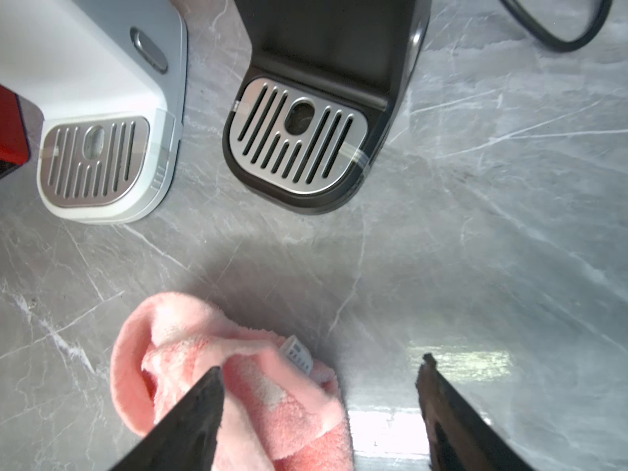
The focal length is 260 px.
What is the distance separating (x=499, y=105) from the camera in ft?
0.64

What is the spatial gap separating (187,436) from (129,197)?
7.90 inches

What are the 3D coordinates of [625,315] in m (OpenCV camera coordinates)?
(0.197, 0.047, 0.162)

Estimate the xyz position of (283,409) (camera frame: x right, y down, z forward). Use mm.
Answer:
(-16, 86, 143)

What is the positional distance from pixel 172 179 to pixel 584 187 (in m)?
0.32

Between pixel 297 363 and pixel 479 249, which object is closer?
pixel 297 363

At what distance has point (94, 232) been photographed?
0.24m

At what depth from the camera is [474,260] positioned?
0.601ft

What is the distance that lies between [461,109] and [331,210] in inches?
4.94

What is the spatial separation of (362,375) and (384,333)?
0.101ft

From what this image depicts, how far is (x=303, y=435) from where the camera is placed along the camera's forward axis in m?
0.16

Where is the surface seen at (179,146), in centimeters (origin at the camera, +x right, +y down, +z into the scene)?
(-12.3, -7.6, 24.4)

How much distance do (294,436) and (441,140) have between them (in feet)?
0.69

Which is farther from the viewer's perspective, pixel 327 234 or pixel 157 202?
pixel 157 202

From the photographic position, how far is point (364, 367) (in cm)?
18.7

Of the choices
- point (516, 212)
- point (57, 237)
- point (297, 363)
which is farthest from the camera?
point (57, 237)

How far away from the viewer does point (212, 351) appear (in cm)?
12.8

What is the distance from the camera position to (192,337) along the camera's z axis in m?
0.14

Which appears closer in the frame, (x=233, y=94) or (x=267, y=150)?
(x=267, y=150)

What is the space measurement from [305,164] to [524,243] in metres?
0.16

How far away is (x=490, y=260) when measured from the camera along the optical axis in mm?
181

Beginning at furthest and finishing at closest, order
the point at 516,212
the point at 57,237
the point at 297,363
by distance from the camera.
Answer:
the point at 57,237 > the point at 516,212 > the point at 297,363

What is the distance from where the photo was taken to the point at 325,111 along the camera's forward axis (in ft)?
0.65
